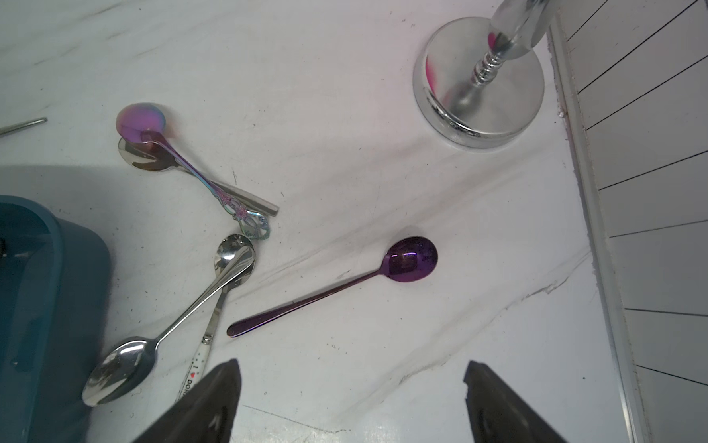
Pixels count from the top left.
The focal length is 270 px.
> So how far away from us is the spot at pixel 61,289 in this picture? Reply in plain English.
It's roughly 191 mm from the lens.
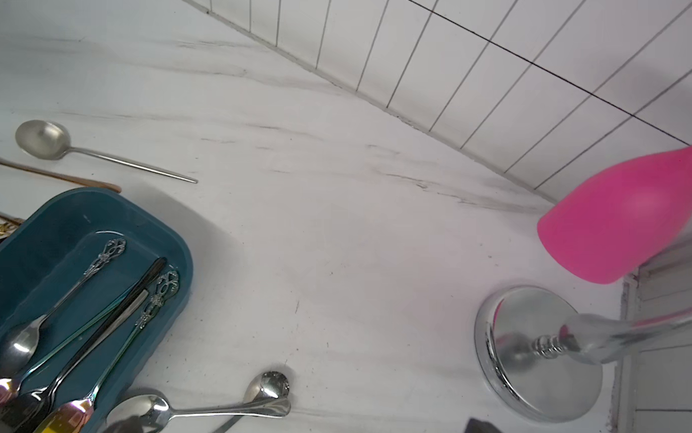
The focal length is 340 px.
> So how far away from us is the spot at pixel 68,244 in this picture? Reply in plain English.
It's roughly 329 mm from the lens.
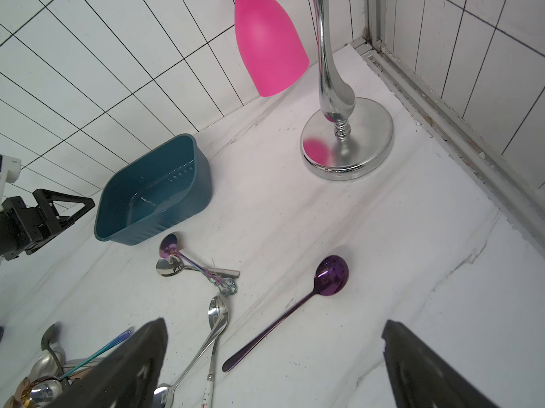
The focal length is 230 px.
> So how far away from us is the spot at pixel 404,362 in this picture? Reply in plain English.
It's roughly 84 mm from the lens.
